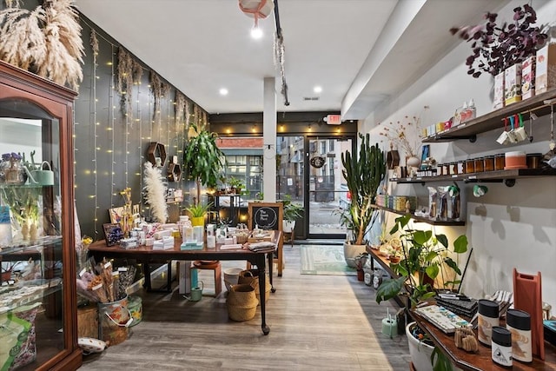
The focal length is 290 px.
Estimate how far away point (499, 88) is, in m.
1.58
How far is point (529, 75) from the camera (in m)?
1.38
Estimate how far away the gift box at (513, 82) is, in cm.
147.4
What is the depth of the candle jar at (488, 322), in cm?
127.0
